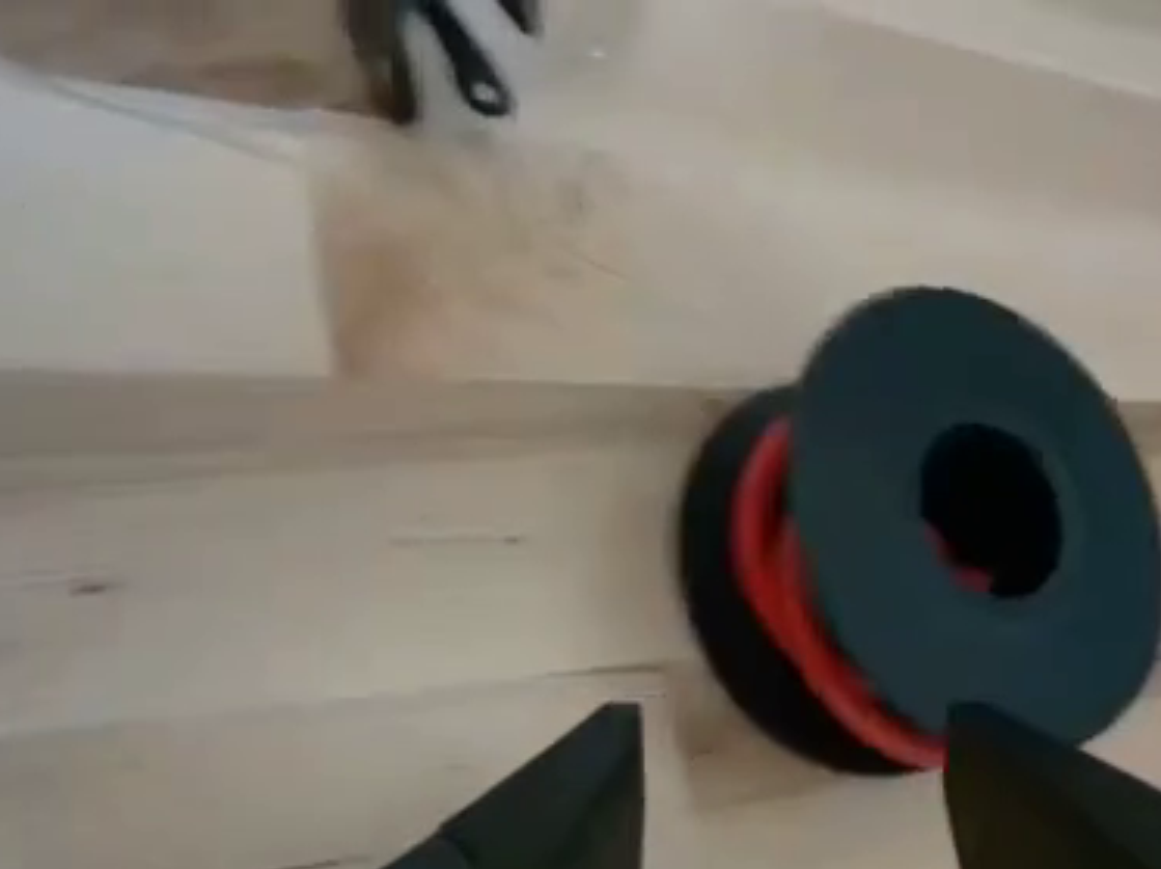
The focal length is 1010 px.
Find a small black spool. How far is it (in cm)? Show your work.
Position in the image: (963, 446)
Edges: (679, 568), (1148, 490)
Size in the image = √((1148 - 679)² + (568 - 490)²) = 475 px
Real size ≈ 7.0 cm
Depth = focal length × real size / size in the image = 1010 × 7.0 / 475 = 14.9 cm
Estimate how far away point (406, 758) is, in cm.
12.9
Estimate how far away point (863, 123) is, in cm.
21.0
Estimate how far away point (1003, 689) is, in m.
0.126
